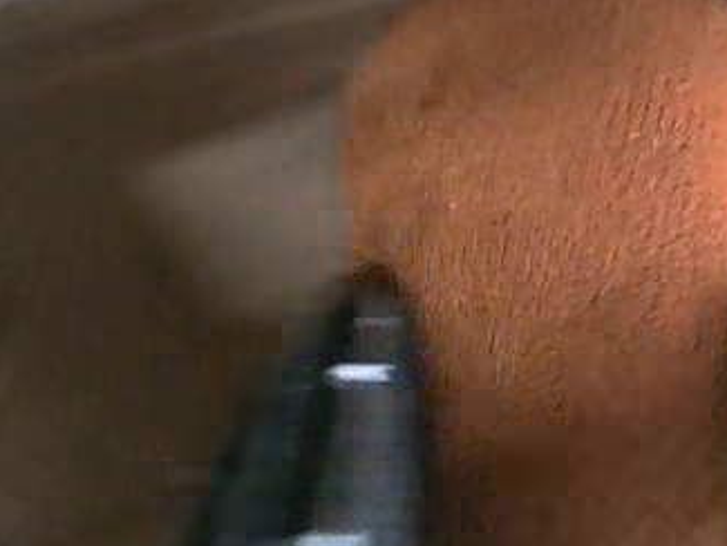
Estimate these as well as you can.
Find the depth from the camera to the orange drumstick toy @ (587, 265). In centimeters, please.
8.4 centimeters
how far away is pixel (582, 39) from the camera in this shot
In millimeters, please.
89 millimeters
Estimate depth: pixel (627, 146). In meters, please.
0.084 meters
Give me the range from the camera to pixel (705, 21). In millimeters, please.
90 millimeters
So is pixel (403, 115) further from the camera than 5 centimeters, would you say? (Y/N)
Y
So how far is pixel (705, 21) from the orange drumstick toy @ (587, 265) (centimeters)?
3.1 centimeters
